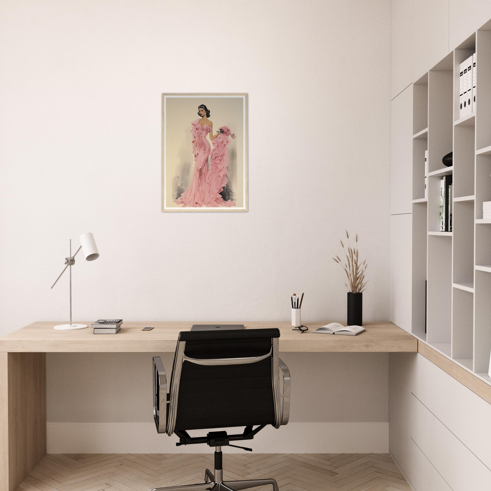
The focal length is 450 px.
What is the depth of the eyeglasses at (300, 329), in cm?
268.0
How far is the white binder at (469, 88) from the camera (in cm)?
191.1
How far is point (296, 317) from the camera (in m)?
2.76
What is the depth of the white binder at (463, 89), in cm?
199.3
